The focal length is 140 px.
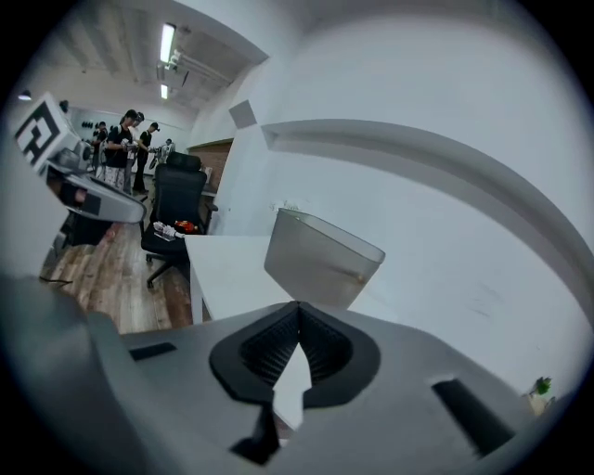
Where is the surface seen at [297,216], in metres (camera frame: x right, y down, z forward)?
(-0.004, -0.074, 0.581)

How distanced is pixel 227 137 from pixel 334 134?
141.2 centimetres

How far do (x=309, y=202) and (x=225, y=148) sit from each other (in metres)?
1.787

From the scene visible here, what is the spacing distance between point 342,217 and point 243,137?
3.470 feet

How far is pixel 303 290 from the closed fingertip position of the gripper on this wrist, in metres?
0.311

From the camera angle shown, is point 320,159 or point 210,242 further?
point 320,159

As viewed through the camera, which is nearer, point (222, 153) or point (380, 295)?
point (380, 295)

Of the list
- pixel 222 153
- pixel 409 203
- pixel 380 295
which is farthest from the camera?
pixel 222 153

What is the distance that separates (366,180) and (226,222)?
1063 mm

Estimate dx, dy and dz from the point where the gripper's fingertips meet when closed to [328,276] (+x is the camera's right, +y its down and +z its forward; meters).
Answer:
(0.082, 0.054, 0.239)

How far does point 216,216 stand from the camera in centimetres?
124.2

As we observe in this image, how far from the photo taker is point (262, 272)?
1.592ft

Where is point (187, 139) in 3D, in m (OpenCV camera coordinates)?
(-4.352, -3.703, 3.974)

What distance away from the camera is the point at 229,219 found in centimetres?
111.1

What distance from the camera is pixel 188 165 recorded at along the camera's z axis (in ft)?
3.541

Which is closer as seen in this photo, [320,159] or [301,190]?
[320,159]

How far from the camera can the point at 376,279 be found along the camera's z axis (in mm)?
593

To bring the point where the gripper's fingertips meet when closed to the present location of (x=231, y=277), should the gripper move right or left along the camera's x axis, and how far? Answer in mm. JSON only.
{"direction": "left", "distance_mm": 198}

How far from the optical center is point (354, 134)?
2.059 ft

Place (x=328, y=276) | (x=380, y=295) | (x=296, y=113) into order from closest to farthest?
(x=328, y=276)
(x=380, y=295)
(x=296, y=113)

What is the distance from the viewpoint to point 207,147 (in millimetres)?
2401

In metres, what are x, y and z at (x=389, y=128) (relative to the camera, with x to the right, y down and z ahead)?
(0.375, -0.438, 0.436)

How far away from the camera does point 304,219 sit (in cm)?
61.9

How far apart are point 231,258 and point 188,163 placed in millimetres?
1276

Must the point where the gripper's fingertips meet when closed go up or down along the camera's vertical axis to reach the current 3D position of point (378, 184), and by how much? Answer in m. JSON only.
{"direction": "up", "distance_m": 0.290}

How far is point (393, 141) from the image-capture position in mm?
508

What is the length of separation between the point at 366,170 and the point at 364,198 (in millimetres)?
149
